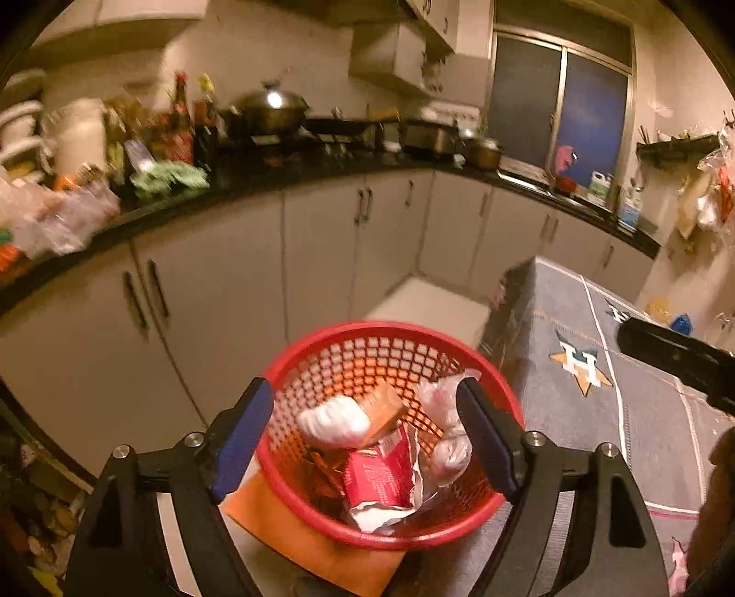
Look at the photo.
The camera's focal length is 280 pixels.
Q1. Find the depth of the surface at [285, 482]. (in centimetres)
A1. Approximately 13.8cm

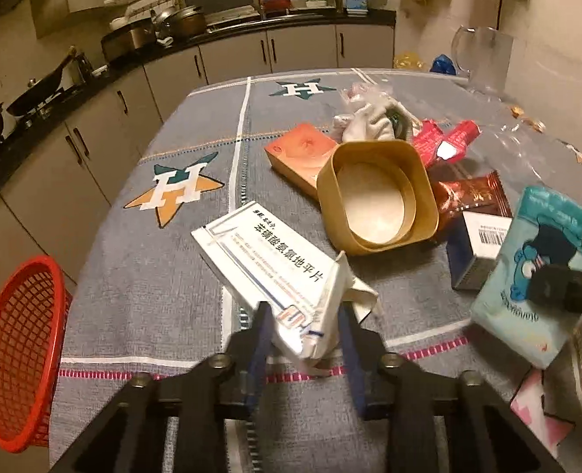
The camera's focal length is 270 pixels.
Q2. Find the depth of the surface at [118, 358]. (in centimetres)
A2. Approximately 12.6cm

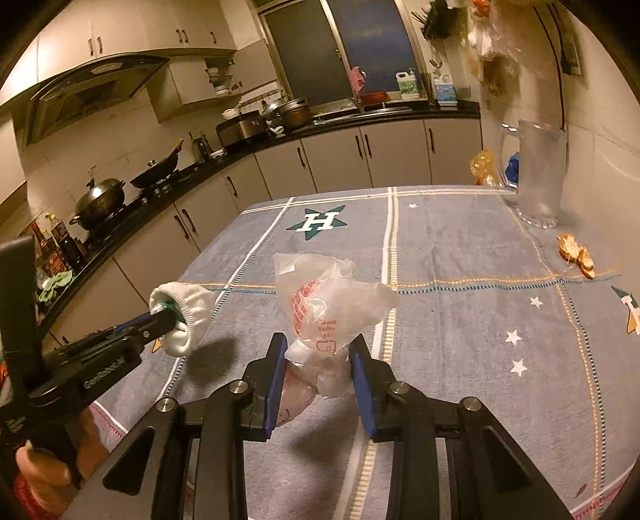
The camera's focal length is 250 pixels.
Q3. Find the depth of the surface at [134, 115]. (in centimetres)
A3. Approximately 102.7cm

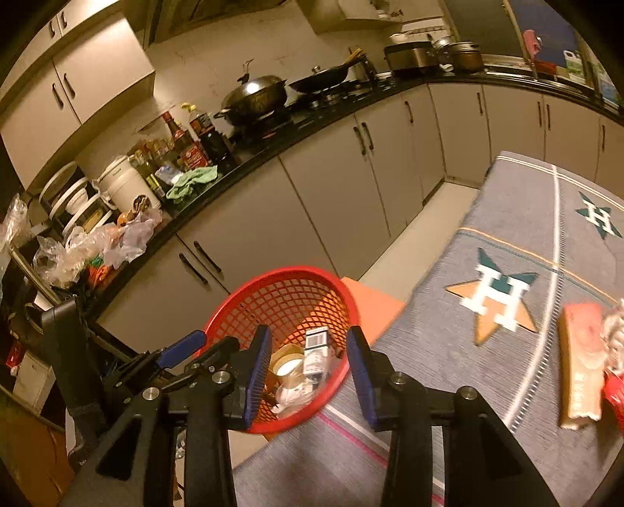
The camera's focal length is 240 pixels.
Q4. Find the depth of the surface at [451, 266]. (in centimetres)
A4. Approximately 21.5cm

